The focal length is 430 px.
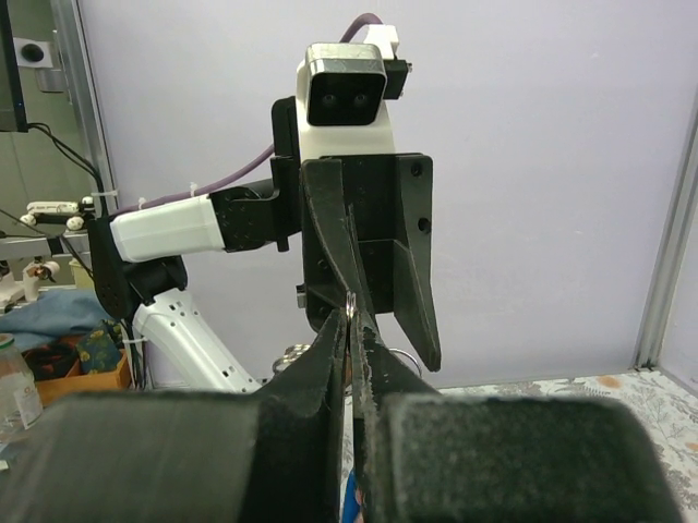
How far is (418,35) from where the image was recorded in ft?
2.17

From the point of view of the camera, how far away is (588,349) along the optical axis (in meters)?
0.89

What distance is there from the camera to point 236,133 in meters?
0.68

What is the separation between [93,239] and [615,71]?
82.7 centimetres

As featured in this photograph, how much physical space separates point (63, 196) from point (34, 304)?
1.37 meters

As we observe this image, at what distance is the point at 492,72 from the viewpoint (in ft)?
2.27

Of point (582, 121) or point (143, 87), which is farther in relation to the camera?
point (582, 121)

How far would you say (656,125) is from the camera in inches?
29.51

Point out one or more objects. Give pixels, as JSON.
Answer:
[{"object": "thin silvery ring", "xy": [350, 307]}]

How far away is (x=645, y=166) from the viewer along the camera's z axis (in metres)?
0.77

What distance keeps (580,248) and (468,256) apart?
0.734 ft

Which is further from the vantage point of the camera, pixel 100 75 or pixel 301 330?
pixel 301 330

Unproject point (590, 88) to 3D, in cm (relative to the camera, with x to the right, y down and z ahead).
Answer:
(40.3, -30.2, 71.7)

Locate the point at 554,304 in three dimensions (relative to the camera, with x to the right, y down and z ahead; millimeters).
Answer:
(403, 76, 849)

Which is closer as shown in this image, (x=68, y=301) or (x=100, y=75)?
(x=100, y=75)

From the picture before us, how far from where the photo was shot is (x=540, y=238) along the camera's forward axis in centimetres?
79.7

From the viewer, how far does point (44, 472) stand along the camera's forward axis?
0.03 metres

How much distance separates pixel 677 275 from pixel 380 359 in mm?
960
